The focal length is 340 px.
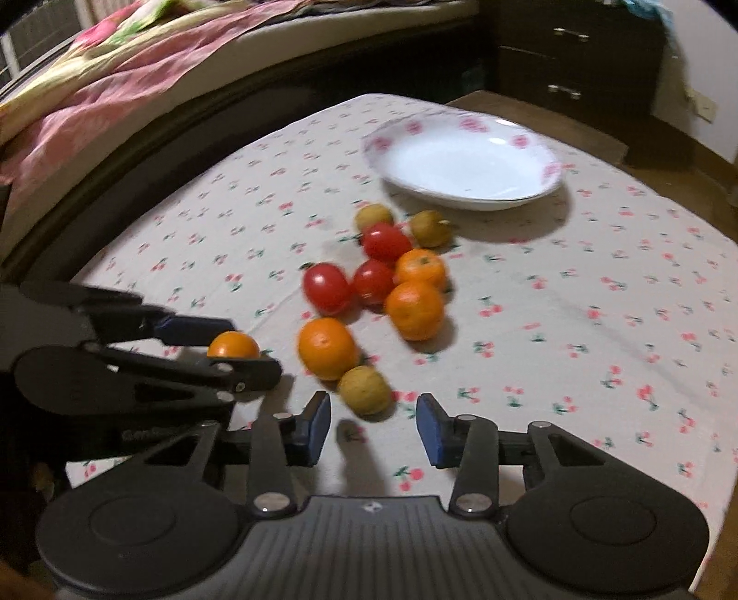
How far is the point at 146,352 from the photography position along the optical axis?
0.720 feet

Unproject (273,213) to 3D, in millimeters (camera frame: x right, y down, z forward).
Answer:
(-89, -98, 293)

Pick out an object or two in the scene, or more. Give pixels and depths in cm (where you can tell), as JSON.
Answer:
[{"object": "pink cover", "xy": [92, 92]}, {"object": "small yellow-brown fruit", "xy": [366, 389], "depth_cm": 17.1}]

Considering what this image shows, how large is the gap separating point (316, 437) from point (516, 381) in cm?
12.5

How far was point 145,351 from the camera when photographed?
0.22m

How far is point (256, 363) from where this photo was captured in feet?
0.56

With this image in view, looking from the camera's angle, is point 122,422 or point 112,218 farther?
point 112,218

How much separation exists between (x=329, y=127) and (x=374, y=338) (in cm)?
32.3

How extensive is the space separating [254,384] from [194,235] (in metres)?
0.20

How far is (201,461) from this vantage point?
6.6cm

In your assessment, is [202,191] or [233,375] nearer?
[233,375]

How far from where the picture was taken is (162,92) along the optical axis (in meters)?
0.27

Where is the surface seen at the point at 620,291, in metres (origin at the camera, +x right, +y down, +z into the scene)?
(0.186, -0.023, 0.209)

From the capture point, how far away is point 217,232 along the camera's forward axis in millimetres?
286

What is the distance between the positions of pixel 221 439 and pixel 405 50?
0.79m

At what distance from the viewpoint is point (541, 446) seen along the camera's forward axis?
77 mm

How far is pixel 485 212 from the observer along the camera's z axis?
0.27m

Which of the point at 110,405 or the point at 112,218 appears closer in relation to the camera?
the point at 110,405
